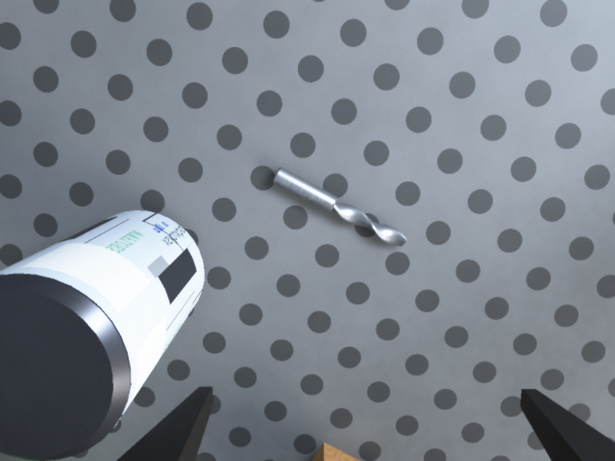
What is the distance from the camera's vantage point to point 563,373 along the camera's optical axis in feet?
0.975

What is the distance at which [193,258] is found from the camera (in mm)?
269

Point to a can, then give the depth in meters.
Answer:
[89, 329], 0.167 meters

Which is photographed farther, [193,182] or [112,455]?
[112,455]

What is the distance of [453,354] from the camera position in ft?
0.973

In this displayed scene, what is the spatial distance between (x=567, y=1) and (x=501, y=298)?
151mm

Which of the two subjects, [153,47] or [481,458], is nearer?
[153,47]

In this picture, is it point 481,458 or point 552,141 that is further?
point 481,458

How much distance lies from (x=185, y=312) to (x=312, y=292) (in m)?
0.072

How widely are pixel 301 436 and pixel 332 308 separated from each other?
0.262 ft

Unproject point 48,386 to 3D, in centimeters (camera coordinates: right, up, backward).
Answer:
(-8.3, -5.0, -17.2)

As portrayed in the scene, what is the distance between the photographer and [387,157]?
0.275m

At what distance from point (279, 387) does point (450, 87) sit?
0.607 feet

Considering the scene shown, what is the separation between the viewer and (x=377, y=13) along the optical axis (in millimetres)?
260

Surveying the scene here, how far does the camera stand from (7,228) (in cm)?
28.7

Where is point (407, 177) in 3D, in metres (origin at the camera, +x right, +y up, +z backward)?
(0.052, 0.027, -0.276)

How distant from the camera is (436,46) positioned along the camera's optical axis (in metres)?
0.263

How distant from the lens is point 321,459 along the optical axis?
0.298 metres
